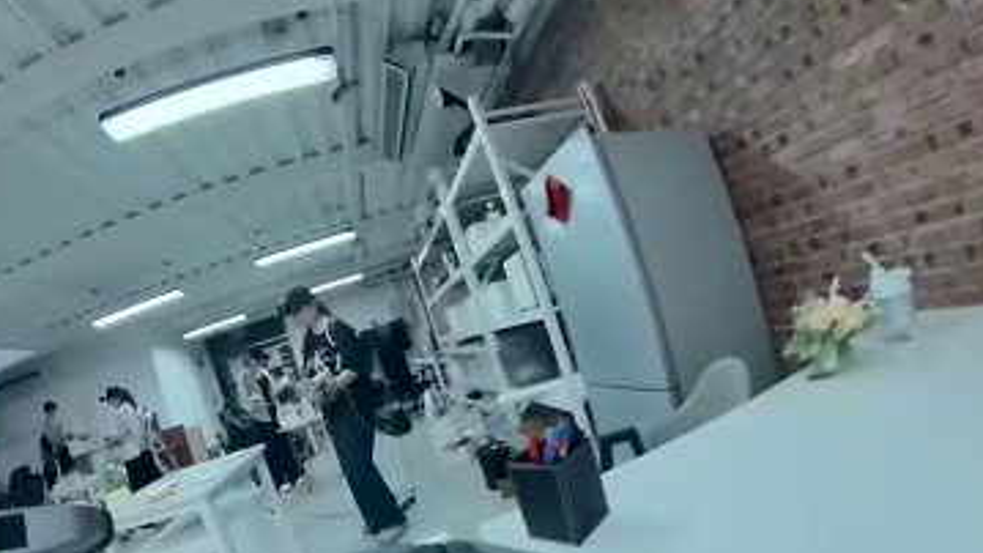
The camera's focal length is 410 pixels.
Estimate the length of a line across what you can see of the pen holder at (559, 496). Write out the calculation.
Physical size ≈ 11.1 cm
Edges: (521, 507), (601, 487)
Apparent size = sqrt((601 - 521)^2 + (507 - 487)^2) = 82 px
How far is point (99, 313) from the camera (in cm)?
400.4
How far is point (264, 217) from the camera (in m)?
4.048
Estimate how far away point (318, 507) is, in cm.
326.5
